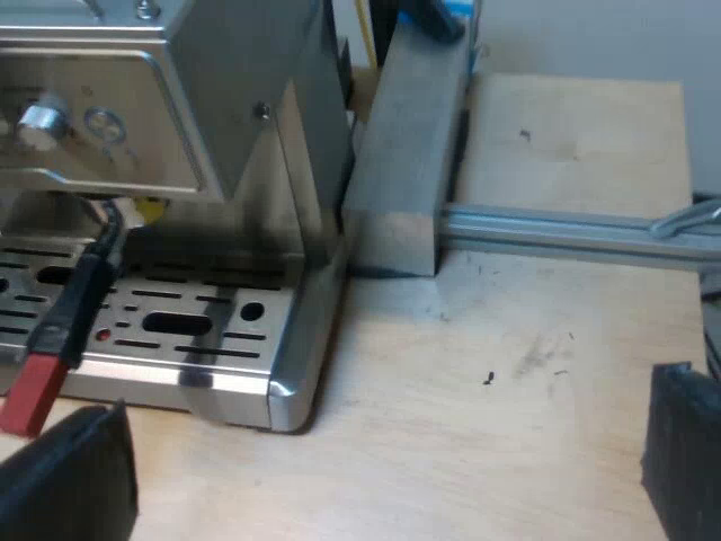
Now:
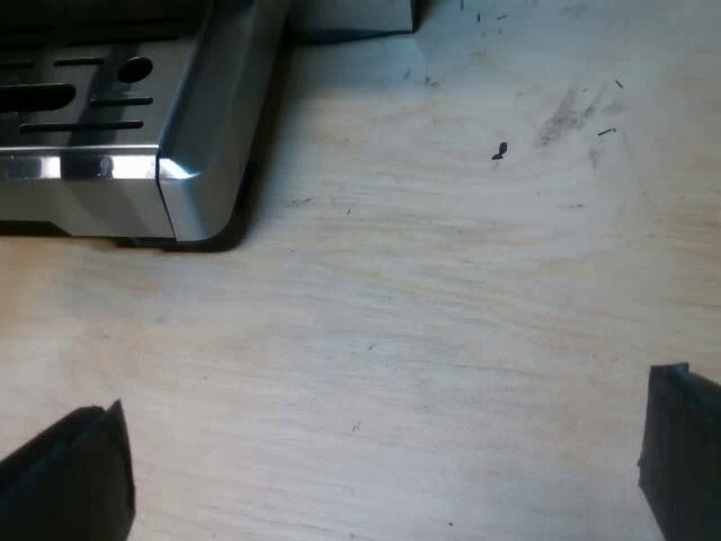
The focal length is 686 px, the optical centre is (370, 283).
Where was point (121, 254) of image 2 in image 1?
[229, 430]
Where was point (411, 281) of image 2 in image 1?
[426, 472]
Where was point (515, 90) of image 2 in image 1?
[502, 332]
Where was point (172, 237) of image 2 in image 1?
[269, 427]
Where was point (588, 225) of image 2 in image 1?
[544, 443]
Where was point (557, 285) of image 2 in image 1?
[521, 485]
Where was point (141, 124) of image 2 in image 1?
[258, 355]
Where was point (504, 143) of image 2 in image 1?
[492, 373]
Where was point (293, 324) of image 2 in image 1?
[346, 496]
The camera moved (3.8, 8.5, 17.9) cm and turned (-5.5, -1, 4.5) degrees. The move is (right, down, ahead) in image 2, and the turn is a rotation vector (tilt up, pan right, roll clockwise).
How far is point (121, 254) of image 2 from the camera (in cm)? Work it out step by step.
Match in image 1: (229, 430)
Lens distortion: small
Corrected for the turn = (229, 430) rotated by (5.5, 1, -4.5) degrees = (253, 372)
Shift in x = 253 - 121 = 132 px
Pixels from centre = 253 - 370 = -117 px
Depth = (focal length × move right - pixels from centre × move ahead) / shift = (686 × 3.8 - (-117) × 17.9) / 132 = (2606.8 - (-2094.3)) / 132 = 4701.1 / 132 = 35.6 cm
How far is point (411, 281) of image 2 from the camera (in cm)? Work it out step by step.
Match in image 1: (426, 472)
Lens distortion: small
Corrected for the turn = (426, 472) rotated by (5.5, 1, -4.5) degrees = (449, 398)
Shift in y = 398 - 281 = 117 px
Pixels from centre = 398 - 283 = 115 px
Depth = (focal length × move down - pixels from centre × move ahead) / shift = (686 × 8.5 - 115 × 17.9) / 117 = (5831 - 2058.5) / 117 = 3772.5 / 117 = 32.2 cm
